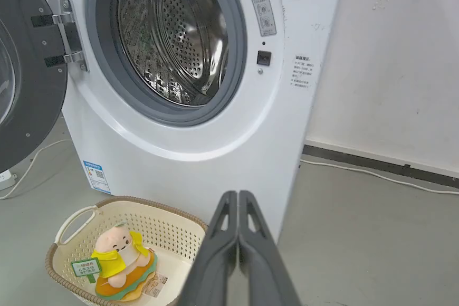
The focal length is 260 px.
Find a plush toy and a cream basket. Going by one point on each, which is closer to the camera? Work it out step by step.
Plush toy: pixel (128, 261), depth ~ 54.4 cm
Cream basket: pixel (170, 228), depth ~ 64.1 cm
Comparison: 54.4 < 64.1
Answer: plush toy
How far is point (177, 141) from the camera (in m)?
0.607
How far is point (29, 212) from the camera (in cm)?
78.8
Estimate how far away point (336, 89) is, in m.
0.913
